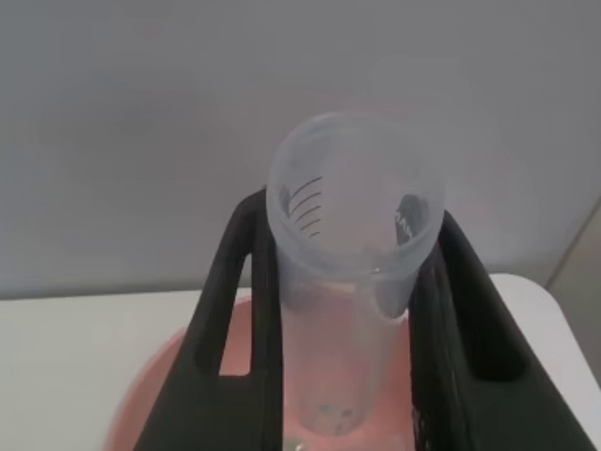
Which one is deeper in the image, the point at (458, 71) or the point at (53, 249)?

point at (53, 249)

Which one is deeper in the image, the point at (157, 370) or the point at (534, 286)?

point at (534, 286)

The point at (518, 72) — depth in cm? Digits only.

24.1

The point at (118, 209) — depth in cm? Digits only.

27.7

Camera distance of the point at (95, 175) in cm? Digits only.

25.8

